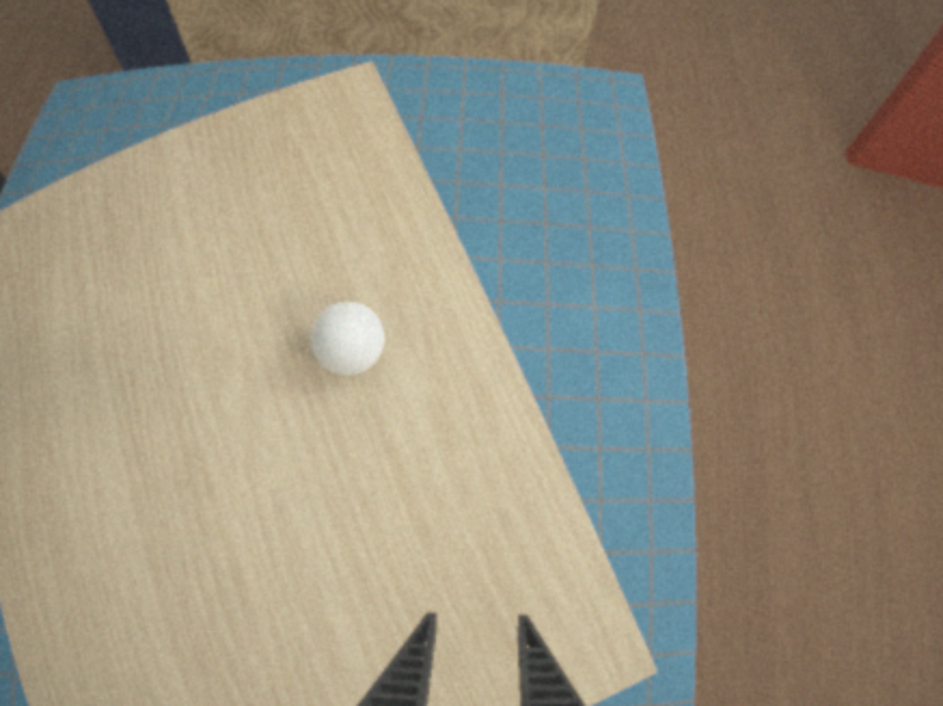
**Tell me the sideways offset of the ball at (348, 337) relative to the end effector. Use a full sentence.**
With respect to the gripper tips, the lateral displacement of the ball at (348, 337) is 0.069 metres left.

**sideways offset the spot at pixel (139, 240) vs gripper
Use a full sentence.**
The left/right displacement of the spot at pixel (139, 240) relative to the tool tip is 0.235 metres left.

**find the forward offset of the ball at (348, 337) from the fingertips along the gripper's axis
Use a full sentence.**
Projected onto the approach axis, the distance from the fingertips to the ball at (348, 337) comes to 0.162 metres.

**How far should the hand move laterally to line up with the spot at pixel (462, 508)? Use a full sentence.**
For the fingers to line up with the spot at pixel (462, 508), the hand should shift 0.011 metres left.

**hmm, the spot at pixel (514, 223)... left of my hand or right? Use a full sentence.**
The lateral correction needed for the spot at pixel (514, 223) is to the right.

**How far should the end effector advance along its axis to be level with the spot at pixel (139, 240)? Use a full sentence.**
Moving straight along its axis, the tool tip reaches the level of the spot at pixel (139, 240) after 0.231 metres.

